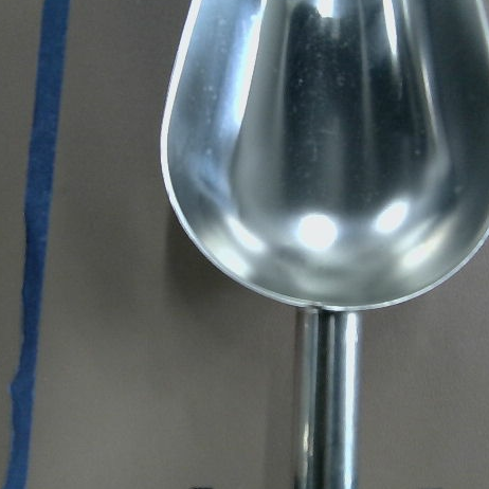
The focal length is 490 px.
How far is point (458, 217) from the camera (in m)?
0.149
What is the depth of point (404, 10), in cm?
16.2
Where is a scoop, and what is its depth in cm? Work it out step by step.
Pixel: (337, 151)
Edges: (198, 246), (480, 246)
Apparent size = 480 − 198 = 282 px
Real size ≈ 8.3 cm
Distance from the camera = focal length × real size ÷ apparent size = 490 × 8.3 ÷ 282 = 14.4 cm
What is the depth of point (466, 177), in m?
0.152
